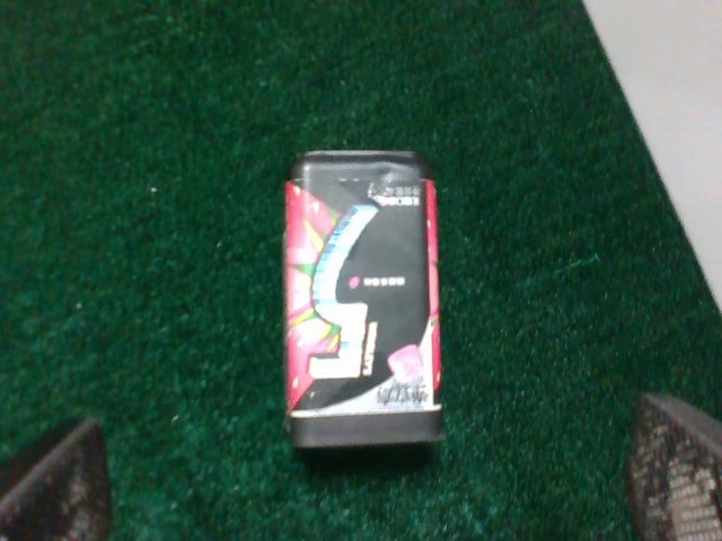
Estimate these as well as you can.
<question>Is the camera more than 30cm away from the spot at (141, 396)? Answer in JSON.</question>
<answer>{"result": false}</answer>
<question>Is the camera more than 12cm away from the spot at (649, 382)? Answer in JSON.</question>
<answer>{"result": true}</answer>
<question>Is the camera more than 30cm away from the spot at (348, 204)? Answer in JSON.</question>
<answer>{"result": false}</answer>
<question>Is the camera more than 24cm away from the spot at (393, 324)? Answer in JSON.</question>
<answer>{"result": false}</answer>
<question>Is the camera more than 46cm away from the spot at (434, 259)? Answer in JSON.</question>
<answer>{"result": false}</answer>
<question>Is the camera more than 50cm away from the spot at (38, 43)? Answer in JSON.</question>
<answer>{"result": false}</answer>
